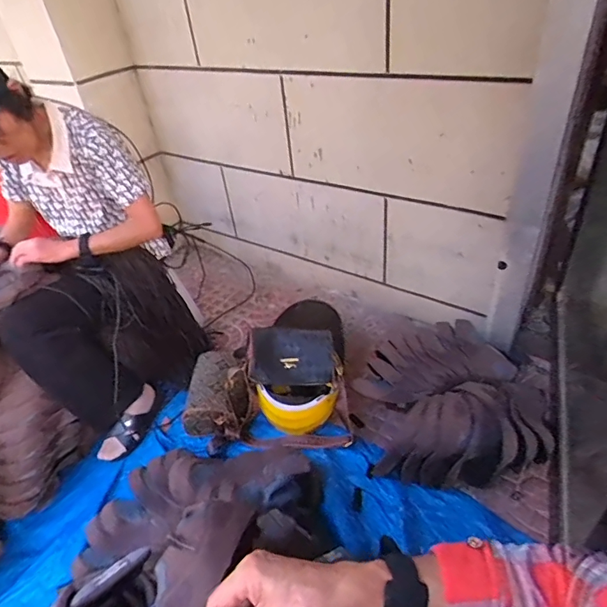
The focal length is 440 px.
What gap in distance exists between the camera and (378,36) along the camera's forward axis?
1.016m

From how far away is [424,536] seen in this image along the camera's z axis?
0.948m

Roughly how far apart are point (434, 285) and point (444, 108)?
57.8 cm

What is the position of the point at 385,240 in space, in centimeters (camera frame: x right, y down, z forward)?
(25.8, -19.9, 138.8)

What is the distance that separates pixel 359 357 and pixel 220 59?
3.281 ft

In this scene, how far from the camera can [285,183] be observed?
58.39 inches

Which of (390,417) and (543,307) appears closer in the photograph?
(390,417)

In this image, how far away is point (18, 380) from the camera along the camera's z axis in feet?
3.370

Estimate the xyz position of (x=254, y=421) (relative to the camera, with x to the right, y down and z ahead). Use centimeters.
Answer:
(-12.9, 31.1, 116.3)

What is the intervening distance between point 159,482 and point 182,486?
7.0 centimetres

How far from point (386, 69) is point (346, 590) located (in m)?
1.070

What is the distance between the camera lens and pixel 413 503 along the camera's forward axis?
3.282 ft

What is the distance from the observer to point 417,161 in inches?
47.05

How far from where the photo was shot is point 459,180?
1.166m

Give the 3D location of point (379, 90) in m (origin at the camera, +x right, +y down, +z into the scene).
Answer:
(0.188, -0.526, 1.091)

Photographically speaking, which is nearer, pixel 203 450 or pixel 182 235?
pixel 203 450

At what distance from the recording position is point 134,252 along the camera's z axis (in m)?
1.162

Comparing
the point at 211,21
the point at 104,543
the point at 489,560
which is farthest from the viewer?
the point at 211,21

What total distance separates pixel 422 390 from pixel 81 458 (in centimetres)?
90.6

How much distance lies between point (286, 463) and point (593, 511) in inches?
27.27

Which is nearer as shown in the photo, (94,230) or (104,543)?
(104,543)

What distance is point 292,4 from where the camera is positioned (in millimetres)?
1154

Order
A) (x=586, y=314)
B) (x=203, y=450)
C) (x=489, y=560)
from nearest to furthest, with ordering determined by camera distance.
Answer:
(x=489, y=560) < (x=203, y=450) < (x=586, y=314)
